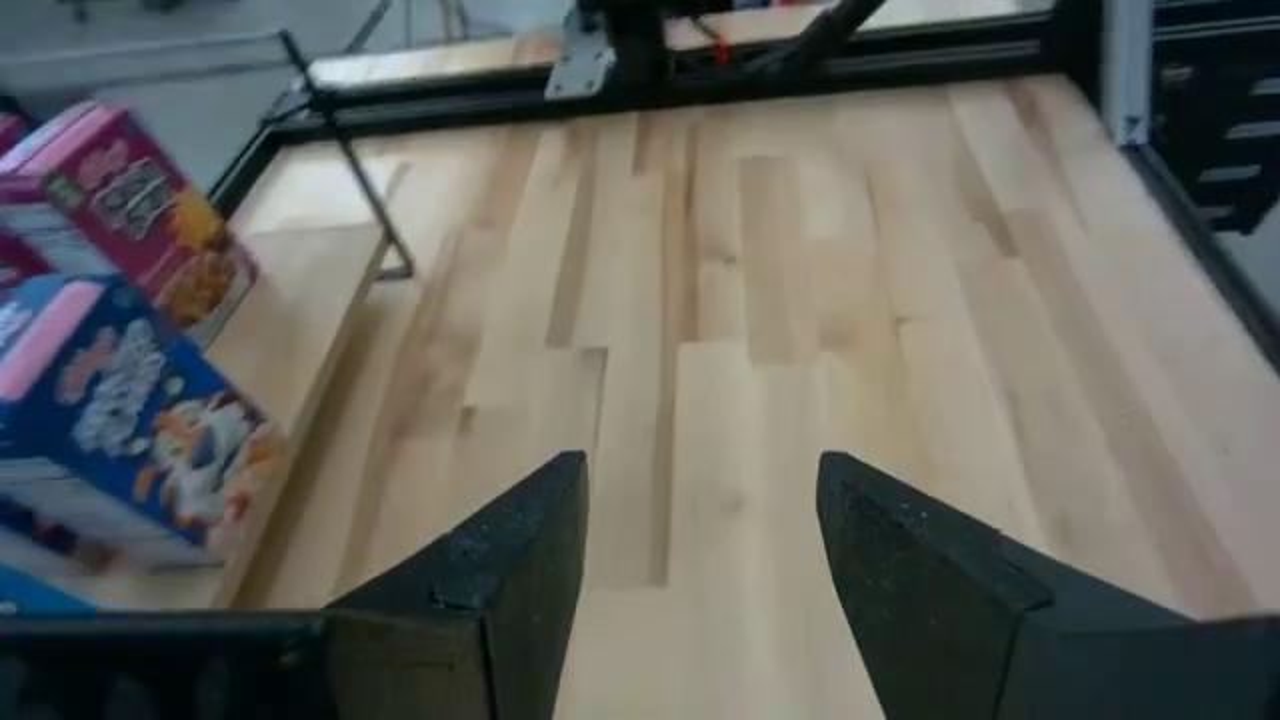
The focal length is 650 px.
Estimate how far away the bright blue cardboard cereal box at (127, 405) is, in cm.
25.2
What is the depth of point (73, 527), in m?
0.260
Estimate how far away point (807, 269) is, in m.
0.432
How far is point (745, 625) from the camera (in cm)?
29.4
